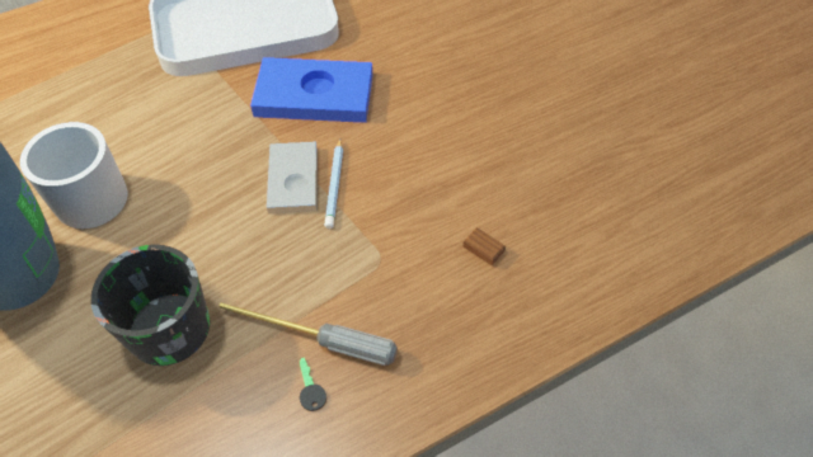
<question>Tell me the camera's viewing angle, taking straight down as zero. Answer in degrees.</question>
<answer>about 34 degrees</answer>
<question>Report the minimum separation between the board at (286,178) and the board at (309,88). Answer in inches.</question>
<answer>about 1.3 inches</answer>
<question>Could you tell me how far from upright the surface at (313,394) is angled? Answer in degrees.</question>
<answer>about 90 degrees</answer>
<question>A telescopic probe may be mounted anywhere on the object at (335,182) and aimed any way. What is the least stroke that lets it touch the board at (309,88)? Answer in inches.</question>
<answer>about 0.9 inches</answer>
